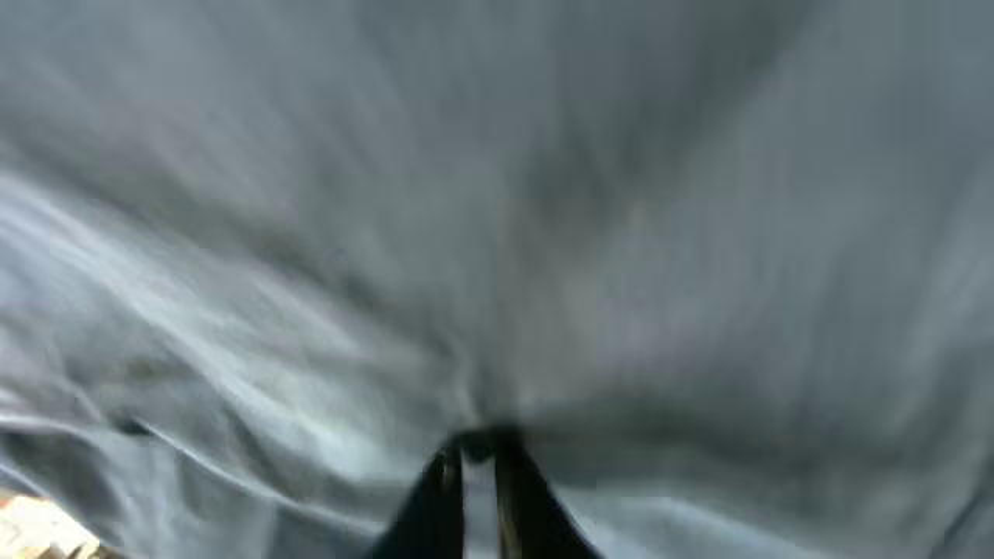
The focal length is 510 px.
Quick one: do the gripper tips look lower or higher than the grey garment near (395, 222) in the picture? lower
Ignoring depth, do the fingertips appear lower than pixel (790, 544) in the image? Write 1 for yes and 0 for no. 0
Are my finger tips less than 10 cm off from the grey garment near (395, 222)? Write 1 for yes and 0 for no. 1
